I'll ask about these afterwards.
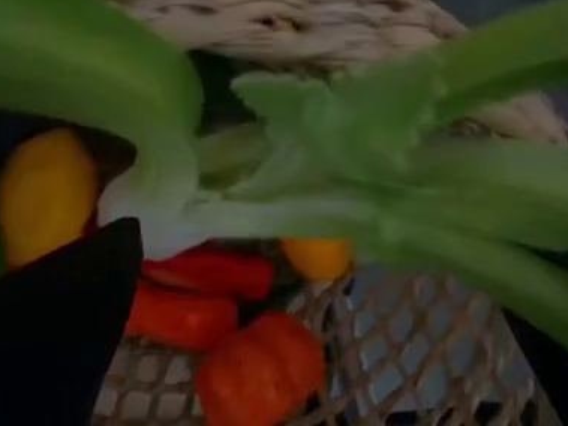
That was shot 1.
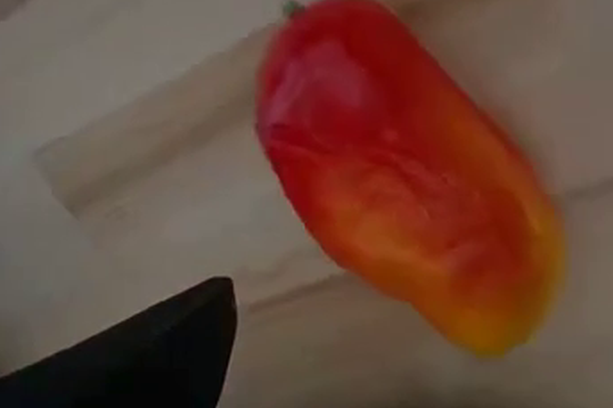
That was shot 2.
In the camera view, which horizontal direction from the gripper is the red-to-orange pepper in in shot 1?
left
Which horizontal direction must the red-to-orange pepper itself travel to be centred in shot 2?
left
